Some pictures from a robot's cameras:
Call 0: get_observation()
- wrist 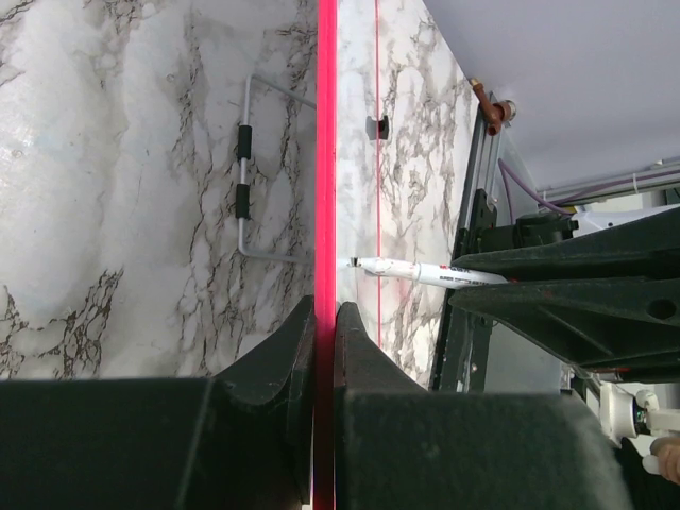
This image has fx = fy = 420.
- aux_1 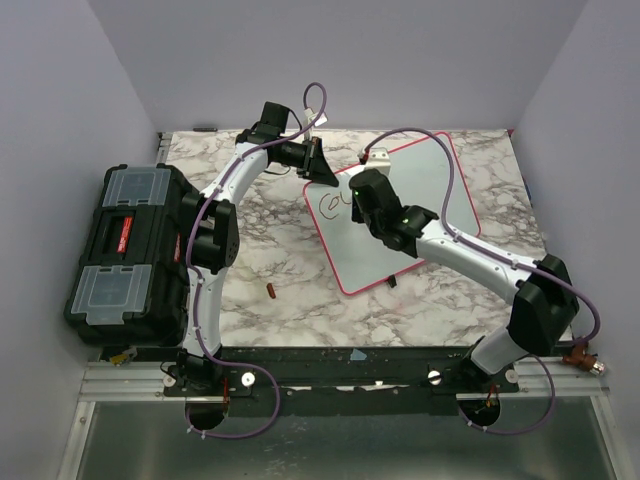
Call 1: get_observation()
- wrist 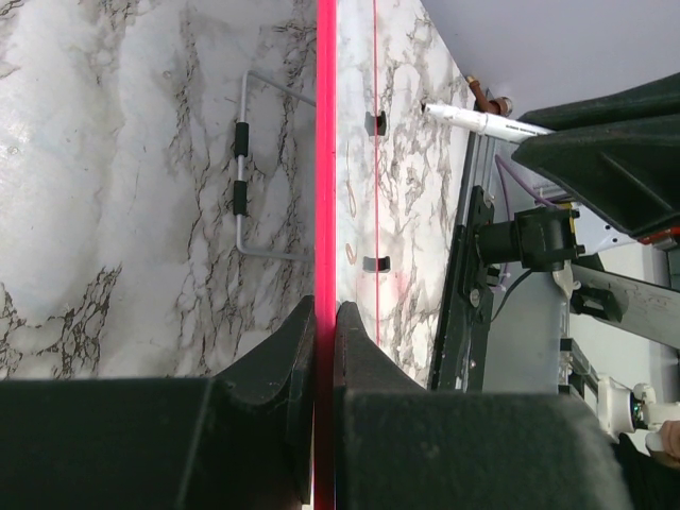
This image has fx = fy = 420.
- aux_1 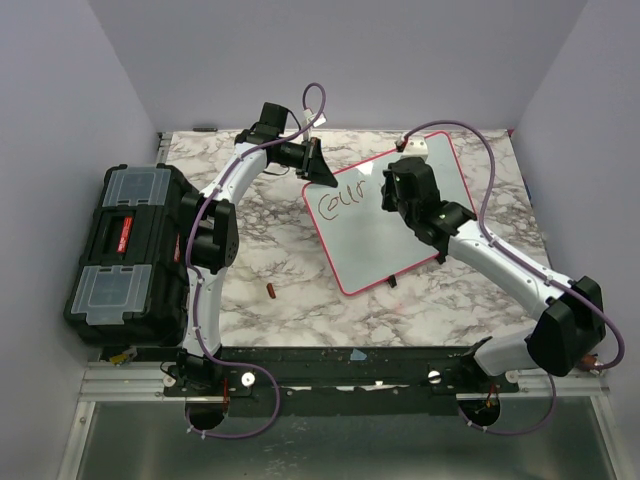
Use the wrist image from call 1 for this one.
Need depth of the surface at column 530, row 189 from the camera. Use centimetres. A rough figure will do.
86 cm

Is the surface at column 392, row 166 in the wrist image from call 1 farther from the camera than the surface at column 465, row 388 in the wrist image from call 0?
nope

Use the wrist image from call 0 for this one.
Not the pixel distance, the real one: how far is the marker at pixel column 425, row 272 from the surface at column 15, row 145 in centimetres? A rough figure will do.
23 cm

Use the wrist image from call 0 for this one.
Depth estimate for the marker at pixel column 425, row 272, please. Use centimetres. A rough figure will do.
19 cm

